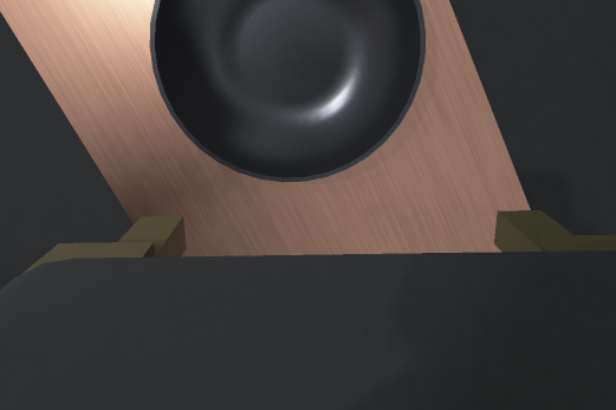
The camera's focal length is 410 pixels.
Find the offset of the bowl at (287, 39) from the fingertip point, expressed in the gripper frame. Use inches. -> 1 inch to the left, 2 inches up, 7 inches forward
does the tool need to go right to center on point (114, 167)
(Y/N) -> N
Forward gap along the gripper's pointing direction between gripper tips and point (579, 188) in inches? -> approx. 7 inches
